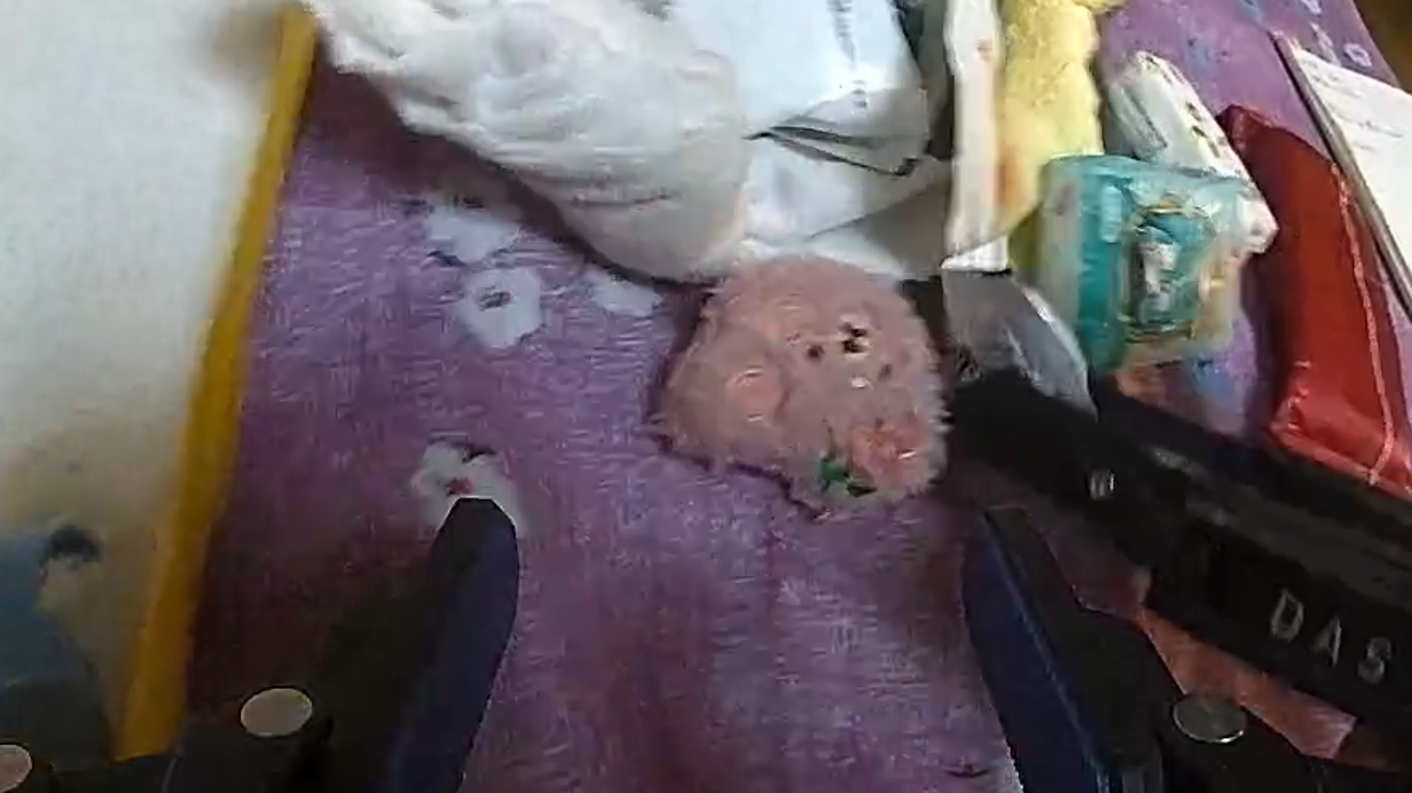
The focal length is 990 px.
### At which pixel can you see the pink plush, and how far away, in millimetres?
(807,386), 181 millimeters

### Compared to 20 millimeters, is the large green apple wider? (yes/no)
no large green apple visible

### Find the purple cloth and give the pixel.
(750,784)

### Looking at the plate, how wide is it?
not in the image

